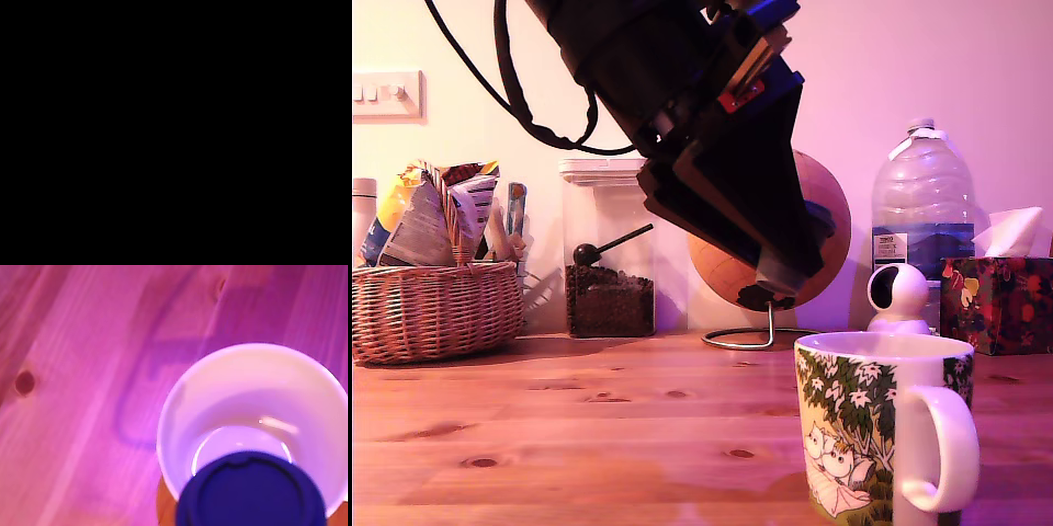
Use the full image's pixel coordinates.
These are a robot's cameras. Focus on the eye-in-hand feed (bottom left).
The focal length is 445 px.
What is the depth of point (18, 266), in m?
0.279
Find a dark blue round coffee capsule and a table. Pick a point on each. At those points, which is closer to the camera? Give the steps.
Dark blue round coffee capsule: at (251, 520), depth ~ 8.6 cm
Table: at (62, 338), depth ~ 26.8 cm
Comparison: 8.6 < 26.8
Closer: dark blue round coffee capsule
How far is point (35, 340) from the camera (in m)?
0.267
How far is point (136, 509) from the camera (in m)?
0.245
